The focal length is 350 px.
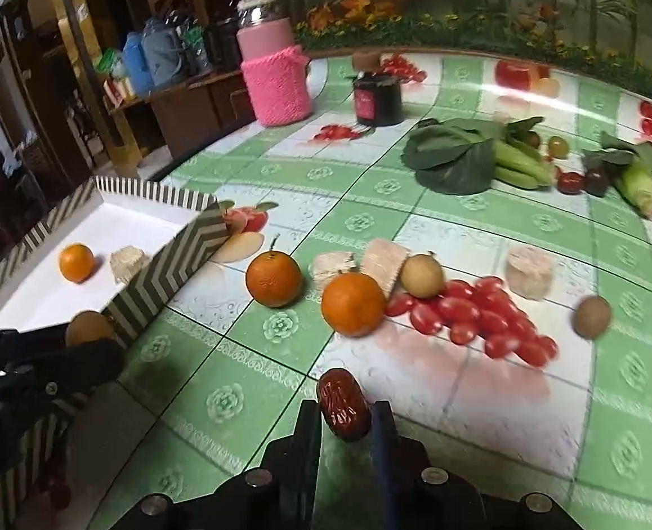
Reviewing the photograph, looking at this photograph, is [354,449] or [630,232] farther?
[630,232]

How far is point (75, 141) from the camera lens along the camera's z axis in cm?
282.0

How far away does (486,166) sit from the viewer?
0.796 ft

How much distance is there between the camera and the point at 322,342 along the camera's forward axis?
0.174 m

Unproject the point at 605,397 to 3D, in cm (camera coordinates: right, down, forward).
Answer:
(13.6, 5.8, 11.8)

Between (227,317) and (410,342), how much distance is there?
0.349 feet

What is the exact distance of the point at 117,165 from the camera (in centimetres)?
203.0

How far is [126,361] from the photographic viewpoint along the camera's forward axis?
186 millimetres

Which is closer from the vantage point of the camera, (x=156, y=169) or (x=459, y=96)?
(x=459, y=96)

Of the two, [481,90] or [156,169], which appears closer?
[481,90]

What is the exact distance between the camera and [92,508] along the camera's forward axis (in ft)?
0.379

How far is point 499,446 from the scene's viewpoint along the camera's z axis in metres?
0.117

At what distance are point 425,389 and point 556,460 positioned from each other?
7.0 centimetres

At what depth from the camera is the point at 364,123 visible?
38.9 cm

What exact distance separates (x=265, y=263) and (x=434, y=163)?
0.173m

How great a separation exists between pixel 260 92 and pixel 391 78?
0.164 metres

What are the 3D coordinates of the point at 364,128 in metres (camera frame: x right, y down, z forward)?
(0.043, -0.161, 0.384)
